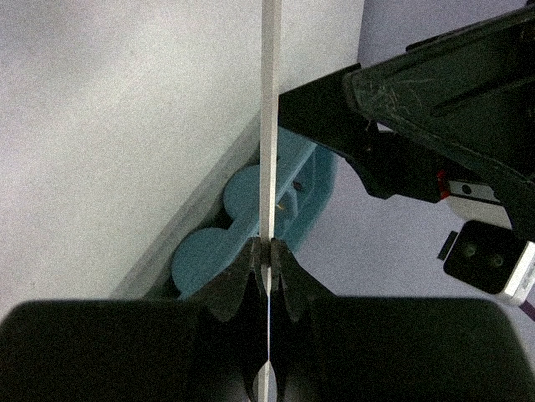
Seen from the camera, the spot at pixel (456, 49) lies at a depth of 4.6 inches.
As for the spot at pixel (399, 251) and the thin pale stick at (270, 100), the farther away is the spot at pixel (399, 251).
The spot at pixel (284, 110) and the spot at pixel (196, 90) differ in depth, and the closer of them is the spot at pixel (284, 110).
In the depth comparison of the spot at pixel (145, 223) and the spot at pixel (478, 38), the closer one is the spot at pixel (478, 38).
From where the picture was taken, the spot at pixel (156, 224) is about 15.6 inches away.
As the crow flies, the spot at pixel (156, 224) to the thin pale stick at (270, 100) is 11.9 inches.
